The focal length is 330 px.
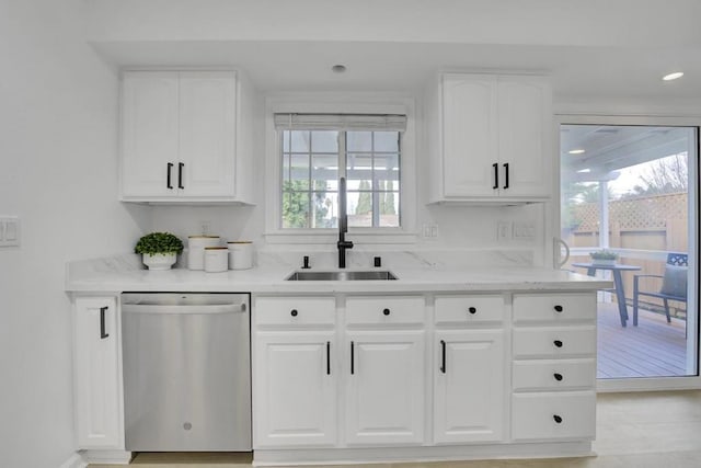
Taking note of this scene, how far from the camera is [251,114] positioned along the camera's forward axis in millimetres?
2199

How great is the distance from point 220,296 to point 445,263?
151 centimetres

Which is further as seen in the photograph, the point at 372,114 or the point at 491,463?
the point at 372,114

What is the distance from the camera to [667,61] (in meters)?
1.91

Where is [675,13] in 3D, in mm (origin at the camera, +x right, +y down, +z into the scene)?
(1726, -1170, 1757)

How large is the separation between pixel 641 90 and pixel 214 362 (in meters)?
3.23

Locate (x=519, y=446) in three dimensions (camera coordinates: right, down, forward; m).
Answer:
(0.90, 1.13, 1.75)

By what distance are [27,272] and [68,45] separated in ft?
3.65

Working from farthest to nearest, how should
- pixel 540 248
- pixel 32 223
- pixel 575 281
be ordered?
pixel 540 248, pixel 575 281, pixel 32 223

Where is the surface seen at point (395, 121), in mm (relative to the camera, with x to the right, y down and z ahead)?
(322, -799, 2340)

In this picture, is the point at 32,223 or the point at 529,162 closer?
the point at 32,223

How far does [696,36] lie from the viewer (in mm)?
1753

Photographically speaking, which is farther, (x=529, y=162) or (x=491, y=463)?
(x=529, y=162)

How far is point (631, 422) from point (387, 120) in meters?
2.50

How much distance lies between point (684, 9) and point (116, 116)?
322 centimetres

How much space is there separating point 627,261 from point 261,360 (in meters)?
2.69

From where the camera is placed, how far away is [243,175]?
6.77 ft

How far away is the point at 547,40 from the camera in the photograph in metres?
1.75

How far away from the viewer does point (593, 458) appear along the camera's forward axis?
1753 millimetres

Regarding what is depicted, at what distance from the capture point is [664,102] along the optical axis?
246 cm

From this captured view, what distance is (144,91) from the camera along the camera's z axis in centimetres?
198

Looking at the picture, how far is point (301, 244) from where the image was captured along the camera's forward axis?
7.78 feet

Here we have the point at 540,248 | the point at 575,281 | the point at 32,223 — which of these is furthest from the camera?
the point at 540,248
